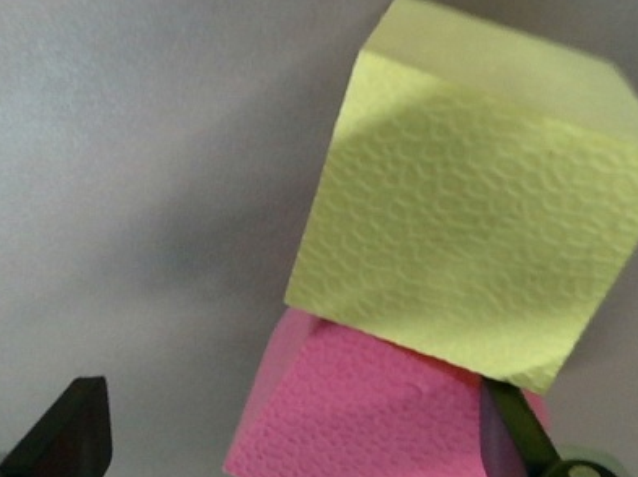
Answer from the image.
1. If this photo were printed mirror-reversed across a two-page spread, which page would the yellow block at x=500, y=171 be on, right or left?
left
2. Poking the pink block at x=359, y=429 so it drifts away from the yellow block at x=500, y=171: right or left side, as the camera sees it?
right
